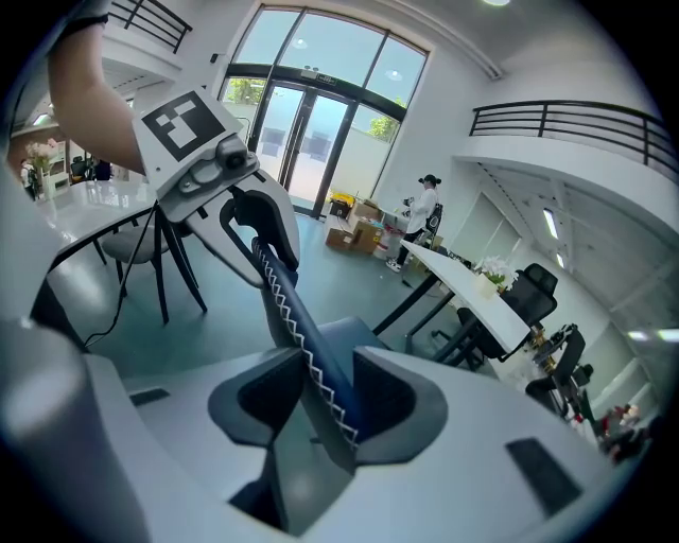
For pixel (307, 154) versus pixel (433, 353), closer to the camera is pixel (433, 353).
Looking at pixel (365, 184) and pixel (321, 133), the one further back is pixel (365, 184).
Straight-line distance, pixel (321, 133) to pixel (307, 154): 1.6ft.
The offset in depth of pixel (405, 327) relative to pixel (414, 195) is -4.7ft.
